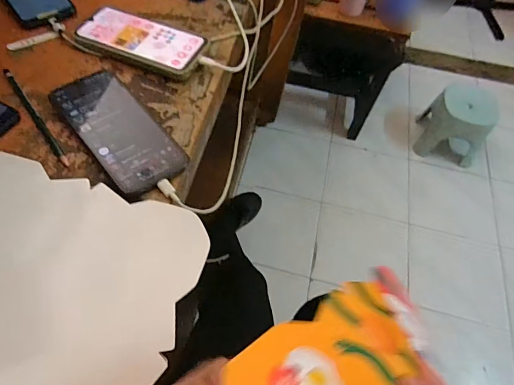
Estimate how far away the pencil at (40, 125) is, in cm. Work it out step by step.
Edges: (4, 69), (68, 167)
Real span across the line of sight ≈ 12.8 cm
Span in the image = sqrt((68 - 4)^2 + (167 - 69)^2) = 117 px
Focal length ≈ 380 px
Depth = focal length * real span / span in the image = 380 * 12.8 / 117 = 41.6 cm
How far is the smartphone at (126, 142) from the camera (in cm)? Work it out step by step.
Edges: (72, 81), (156, 186)
Real span across the line of sight ≈ 14.4 cm
Span in the image = sqrt((156 - 72)^2 + (186 - 81)^2) = 134 px
Depth = focal length * real span / span in the image = 380 * 14.4 / 134 = 40.8 cm
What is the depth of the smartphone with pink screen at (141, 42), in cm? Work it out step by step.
Edges: (83, 22), (197, 60)
Real span across the line of sight ≈ 15.0 cm
Span in the image = sqrt((197 - 83)^2 + (60 - 22)^2) = 120 px
Depth = focal length * real span / span in the image = 380 * 15.0 / 120 = 47.5 cm
